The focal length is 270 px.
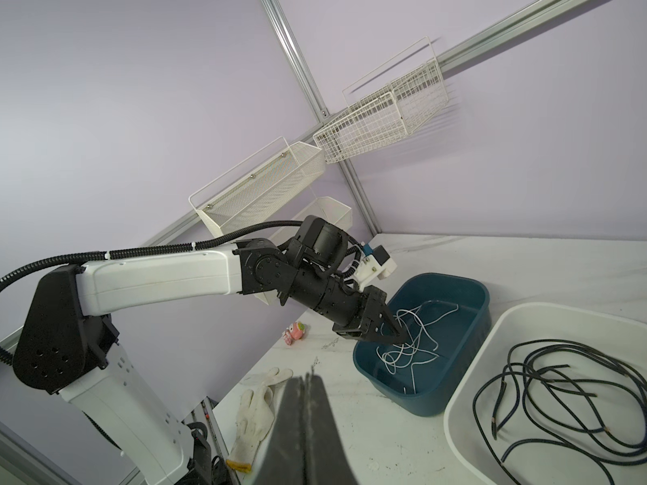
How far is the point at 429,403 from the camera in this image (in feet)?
1.32

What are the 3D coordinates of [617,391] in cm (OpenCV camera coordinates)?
(34.5, 16.4, 35.8)

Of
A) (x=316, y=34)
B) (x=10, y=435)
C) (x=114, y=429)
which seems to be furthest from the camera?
(x=316, y=34)

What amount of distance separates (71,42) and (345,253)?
2.225 feet

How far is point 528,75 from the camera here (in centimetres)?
48.7

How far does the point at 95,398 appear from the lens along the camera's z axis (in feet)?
1.00

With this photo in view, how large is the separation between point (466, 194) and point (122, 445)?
789 mm

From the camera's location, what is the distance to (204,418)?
2.155ft

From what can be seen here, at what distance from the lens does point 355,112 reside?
68.6cm

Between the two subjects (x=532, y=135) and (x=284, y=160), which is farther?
(x=284, y=160)

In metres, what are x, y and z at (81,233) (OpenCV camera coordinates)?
(-0.513, -0.019, 0.534)

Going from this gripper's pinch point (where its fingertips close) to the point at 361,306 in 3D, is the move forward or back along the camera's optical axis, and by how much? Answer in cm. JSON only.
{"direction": "forward", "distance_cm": 30.8}

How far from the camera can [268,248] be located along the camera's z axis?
0.35 m

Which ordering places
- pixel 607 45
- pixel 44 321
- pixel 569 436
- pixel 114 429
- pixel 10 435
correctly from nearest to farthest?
pixel 44 321, pixel 114 429, pixel 569 436, pixel 607 45, pixel 10 435

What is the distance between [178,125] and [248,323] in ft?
1.71

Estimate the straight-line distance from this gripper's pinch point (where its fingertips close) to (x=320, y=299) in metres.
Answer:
0.30

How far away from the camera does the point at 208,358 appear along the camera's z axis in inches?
27.98

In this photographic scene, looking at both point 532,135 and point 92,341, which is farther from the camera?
point 532,135

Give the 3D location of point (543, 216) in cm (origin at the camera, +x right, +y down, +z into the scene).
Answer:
(45.8, -5.3, 61.2)

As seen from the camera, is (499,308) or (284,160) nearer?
(499,308)

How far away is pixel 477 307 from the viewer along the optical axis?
523 mm

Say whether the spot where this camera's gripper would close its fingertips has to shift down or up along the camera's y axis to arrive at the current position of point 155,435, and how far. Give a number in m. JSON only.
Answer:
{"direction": "down", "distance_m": 0.186}

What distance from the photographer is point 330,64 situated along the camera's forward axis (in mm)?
735

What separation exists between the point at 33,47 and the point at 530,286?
102.4 cm

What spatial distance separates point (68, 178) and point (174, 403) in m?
0.55

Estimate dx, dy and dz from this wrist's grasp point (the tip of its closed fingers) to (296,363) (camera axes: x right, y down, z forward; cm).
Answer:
(-5.8, 22.2, 56.1)

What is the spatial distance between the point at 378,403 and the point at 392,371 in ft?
0.19
